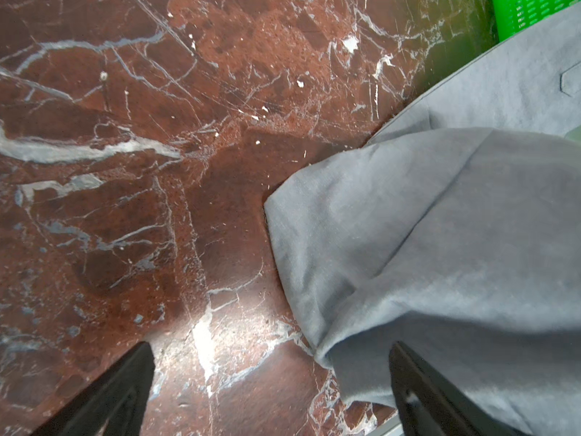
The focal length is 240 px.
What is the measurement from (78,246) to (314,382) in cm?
18.7

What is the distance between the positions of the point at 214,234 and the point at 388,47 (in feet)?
0.844

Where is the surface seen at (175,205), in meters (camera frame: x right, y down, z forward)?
(-0.073, -0.007, 0.148)

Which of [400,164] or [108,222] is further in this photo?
[400,164]

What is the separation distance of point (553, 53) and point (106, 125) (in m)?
0.450

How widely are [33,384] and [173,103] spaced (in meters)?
0.159

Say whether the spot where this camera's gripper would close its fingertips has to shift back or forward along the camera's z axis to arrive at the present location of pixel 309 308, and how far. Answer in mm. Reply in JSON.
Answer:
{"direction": "forward", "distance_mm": 81}

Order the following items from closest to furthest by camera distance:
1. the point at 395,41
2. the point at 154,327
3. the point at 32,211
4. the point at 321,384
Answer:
the point at 32,211, the point at 154,327, the point at 321,384, the point at 395,41

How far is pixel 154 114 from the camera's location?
0.144 m

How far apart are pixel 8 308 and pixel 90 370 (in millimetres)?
48

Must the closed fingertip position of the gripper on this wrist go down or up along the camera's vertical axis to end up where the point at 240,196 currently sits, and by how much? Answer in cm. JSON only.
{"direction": "up", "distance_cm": 6.5}

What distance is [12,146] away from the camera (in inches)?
4.32

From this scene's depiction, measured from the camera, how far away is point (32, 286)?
0.112m

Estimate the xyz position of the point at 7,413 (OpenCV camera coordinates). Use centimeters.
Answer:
(-13.4, 8.6, 10.5)

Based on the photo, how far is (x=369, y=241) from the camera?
182 mm

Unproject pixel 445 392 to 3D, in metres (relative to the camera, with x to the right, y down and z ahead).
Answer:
(0.042, 0.045, 0.071)

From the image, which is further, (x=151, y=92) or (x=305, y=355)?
(x=305, y=355)

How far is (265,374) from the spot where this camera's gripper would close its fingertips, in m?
0.099

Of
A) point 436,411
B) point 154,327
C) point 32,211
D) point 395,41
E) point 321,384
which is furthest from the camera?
point 395,41

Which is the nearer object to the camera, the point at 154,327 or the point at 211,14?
the point at 154,327

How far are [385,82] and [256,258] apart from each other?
217 mm

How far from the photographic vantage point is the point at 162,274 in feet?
0.469

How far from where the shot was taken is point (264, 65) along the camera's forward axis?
0.186 m

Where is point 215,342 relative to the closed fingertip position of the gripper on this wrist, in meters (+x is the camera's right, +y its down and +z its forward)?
(-0.041, 0.026, 0.064)

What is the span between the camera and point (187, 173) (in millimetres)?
153

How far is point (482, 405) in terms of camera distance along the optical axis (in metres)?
0.126

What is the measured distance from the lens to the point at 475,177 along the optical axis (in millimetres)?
178
